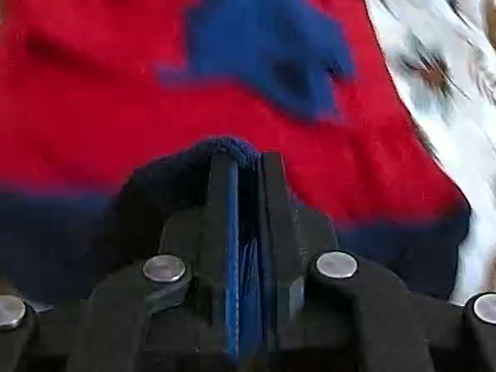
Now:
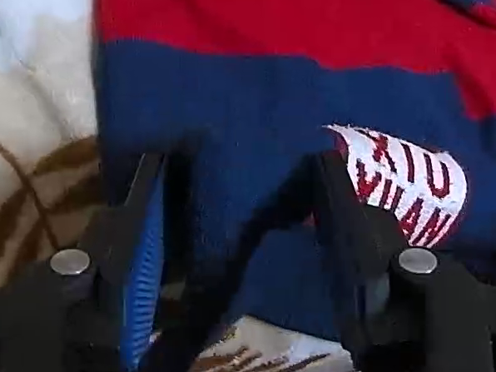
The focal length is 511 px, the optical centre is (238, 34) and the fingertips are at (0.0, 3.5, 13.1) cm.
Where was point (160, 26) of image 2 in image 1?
[22, 173]
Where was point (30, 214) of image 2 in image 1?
out of view
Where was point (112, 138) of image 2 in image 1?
out of view
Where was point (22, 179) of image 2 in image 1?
out of view
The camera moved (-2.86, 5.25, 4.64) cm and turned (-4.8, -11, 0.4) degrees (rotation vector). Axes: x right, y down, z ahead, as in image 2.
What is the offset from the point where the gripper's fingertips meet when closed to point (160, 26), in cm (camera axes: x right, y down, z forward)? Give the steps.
Same point in image 1: (22, 173)
Lens distortion: too large to triangulate
Estimated depth: about 21.1 cm
Right of the camera = (x - centre x) * depth / focal length = (160 - 238) * 21.1 / 511 = -3.2 cm
Down from the camera = (y - centre y) * depth / focal length = (26 - 34) * 21.1 / 511 = -0.3 cm
Offset = (right, down, depth) - fingertips = (-3.2, -0.3, 21.1) - (0.0, 3.5, 13.1) = (-3.2, -3.8, 8.0) cm
Is that point where the fingertips would close? no
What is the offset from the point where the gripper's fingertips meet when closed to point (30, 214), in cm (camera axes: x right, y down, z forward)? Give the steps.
Same point in image 1: out of view, so can't triangulate
Estimated depth: about 16.0 cm
Right of the camera: about -7.3 cm
Down from the camera: about 6.3 cm
Offset = (right, down, depth) - fingertips = (-7.3, 6.3, 16.0) - (0.0, 3.5, 13.1) = (-7.3, 2.8, 2.9) cm
Is that point where the fingertips would close? no
